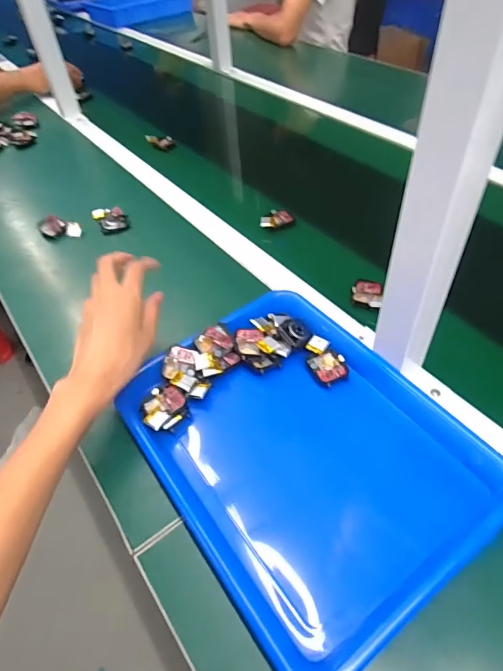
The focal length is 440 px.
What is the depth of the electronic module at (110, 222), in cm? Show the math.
Edges: (92, 218), (129, 218)
True size ≈ 6.1 cm
Apparent size = 129 − 92 = 37 px
Depth = focal length × true size ÷ apparent size = 440 × 6.1 ÷ 37 = 72.5 cm
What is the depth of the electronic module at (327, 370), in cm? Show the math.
Edges: (311, 375), (345, 360)
True size ≈ 4.1 cm
Apparent size = √((345 − 311)² + (375 − 360)²) = 37 px
Depth = focal length × true size ÷ apparent size = 440 × 4.1 ÷ 37 = 48.8 cm
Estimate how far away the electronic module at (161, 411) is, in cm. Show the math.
Edges: (166, 384), (166, 431)
True size ≈ 4.8 cm
Apparent size = 431 − 384 = 47 px
Depth = focal length × true size ÷ apparent size = 440 × 4.8 ÷ 47 = 44.9 cm
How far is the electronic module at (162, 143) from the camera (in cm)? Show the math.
Edges: (146, 141), (175, 143)
True size ≈ 6.0 cm
Apparent size = √((175 − 146)² + (143 − 141)²) = 29 px
Depth = focal length × true size ÷ apparent size = 440 × 6.0 ÷ 29 = 91.0 cm
